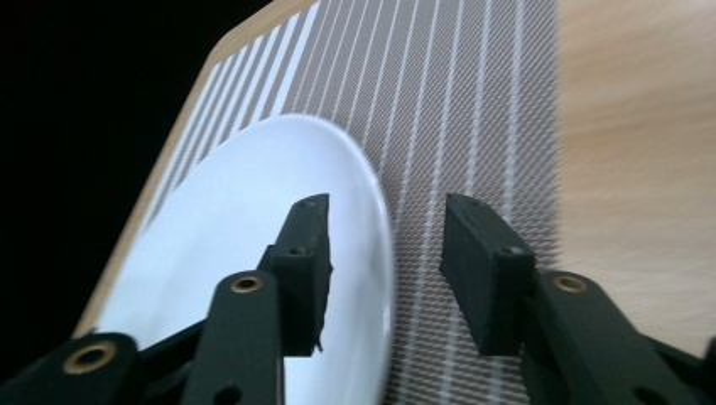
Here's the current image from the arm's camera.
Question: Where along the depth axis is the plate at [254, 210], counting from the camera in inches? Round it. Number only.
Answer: 7

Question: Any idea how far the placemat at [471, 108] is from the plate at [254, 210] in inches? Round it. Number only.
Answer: 4

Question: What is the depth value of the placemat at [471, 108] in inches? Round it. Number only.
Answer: 5

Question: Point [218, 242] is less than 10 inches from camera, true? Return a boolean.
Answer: True

